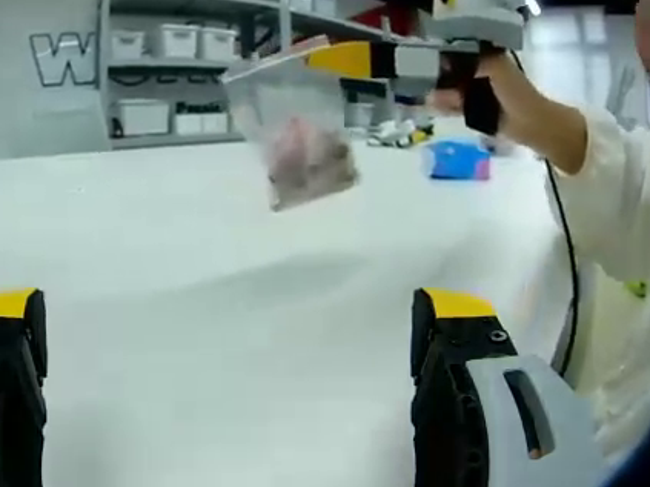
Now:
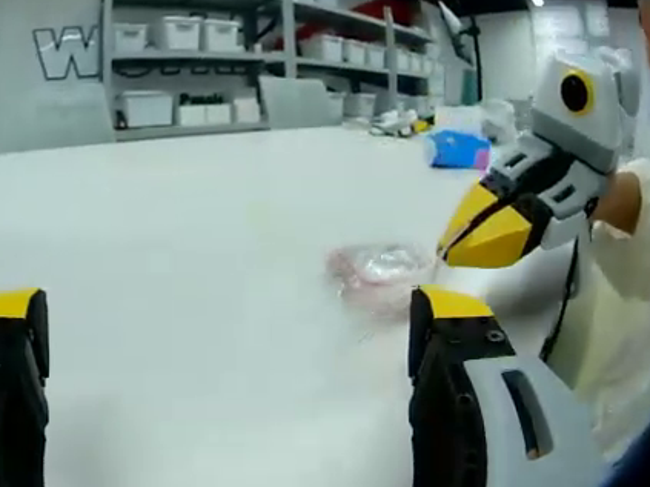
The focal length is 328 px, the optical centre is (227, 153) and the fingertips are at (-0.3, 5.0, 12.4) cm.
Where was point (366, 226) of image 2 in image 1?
[366, 235]
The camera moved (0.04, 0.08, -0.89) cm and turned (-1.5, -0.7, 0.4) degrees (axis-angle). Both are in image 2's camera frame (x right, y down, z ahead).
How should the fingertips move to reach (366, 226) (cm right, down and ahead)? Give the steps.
In image 1: (366, 235)
Lens distortion: too large to triangulate
Depth ≈ 29.9 cm
Right of the camera ≈ 13.8 cm
Down from the camera ≈ 7.3 cm
Offset = (right, down, depth) - fingertips = (13.8, 7.3, 29.9) - (-0.3, 5.0, 12.4) = (14.1, 2.3, 17.5) cm
Would the fingertips close on that exact spot? no
